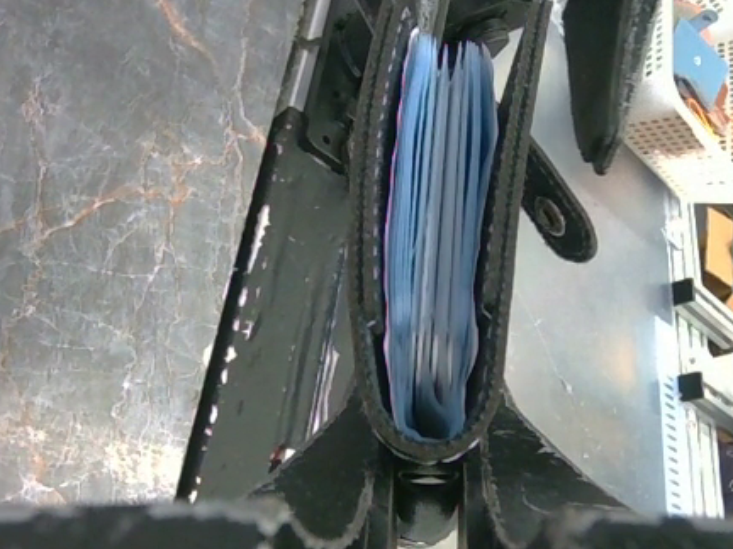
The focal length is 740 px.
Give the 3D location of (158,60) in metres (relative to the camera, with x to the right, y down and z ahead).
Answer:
(-0.114, -0.119, 0.419)

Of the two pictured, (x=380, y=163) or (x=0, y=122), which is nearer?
(x=380, y=163)

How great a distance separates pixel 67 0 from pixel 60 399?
0.204 m

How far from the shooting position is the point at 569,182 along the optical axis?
0.700 m

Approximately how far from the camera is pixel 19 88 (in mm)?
360

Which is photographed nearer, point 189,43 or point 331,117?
point 189,43

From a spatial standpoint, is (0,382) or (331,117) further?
(331,117)

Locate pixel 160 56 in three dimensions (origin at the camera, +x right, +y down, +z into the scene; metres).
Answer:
(-0.113, -0.121, 0.420)

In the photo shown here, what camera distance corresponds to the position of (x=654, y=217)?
0.814m

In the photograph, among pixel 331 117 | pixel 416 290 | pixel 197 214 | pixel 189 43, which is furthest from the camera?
pixel 331 117

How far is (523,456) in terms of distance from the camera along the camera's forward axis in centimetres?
8.7

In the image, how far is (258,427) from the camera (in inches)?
15.47

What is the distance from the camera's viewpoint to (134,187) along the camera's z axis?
386 millimetres

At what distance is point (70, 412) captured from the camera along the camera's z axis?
33.3 cm

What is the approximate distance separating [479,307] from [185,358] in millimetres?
304

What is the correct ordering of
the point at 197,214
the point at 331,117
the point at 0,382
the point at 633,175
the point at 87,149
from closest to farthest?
the point at 0,382
the point at 87,149
the point at 197,214
the point at 331,117
the point at 633,175

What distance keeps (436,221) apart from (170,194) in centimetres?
32.5

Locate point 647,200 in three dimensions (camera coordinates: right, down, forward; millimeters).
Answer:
(325, -85, 819)

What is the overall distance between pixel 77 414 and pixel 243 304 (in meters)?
0.105

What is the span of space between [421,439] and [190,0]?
0.412m

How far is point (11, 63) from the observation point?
36.1 cm

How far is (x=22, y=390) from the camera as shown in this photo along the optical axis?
1.061 feet

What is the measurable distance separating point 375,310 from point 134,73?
0.356 meters
